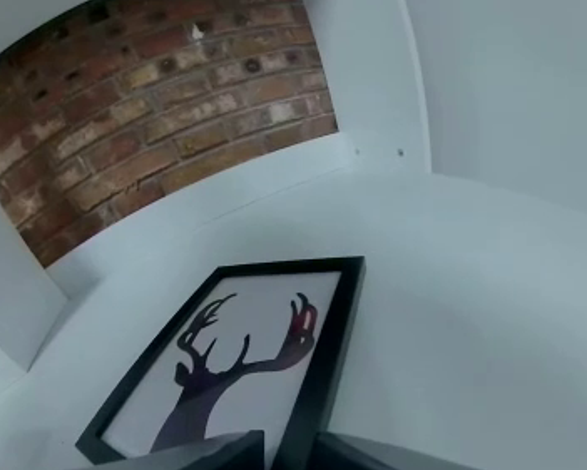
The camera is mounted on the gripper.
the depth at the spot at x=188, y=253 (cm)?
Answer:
Looks like 36.7 centimeters.
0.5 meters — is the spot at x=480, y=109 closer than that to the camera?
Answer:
Yes.
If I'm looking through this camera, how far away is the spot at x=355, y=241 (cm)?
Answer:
25.4 centimeters, roughly.
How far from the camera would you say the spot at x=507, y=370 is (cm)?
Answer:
Somewhere near 9.4 centimeters.
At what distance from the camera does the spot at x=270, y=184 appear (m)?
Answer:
Maybe 0.539 meters.
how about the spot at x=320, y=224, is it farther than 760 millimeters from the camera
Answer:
No.
